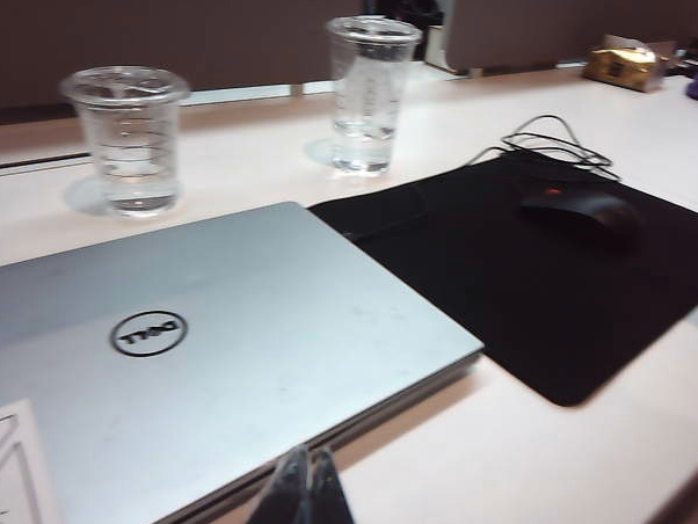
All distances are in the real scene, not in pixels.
The distance from pixel (572, 165) to pixel (146, 484) is 23.3 inches.
The z-distance from the camera to pixel (263, 154) is 24.0 inches.
Pixel (146, 484) lies at roughly 8.9 inches from the camera.
Depth comparison of pixel (218, 152) and pixel (88, 460): the farther is pixel (218, 152).
distance from pixel (237, 27) to pixel (218, 152) is roughly 8.8 inches
The estimated depth of pixel (237, 27) from the camera is 28.3 inches.
Of pixel (572, 165) and pixel (385, 362), the one with the larger depth is pixel (572, 165).
distance from pixel (263, 154) to pixel (88, 460) is roughly 17.0 inches
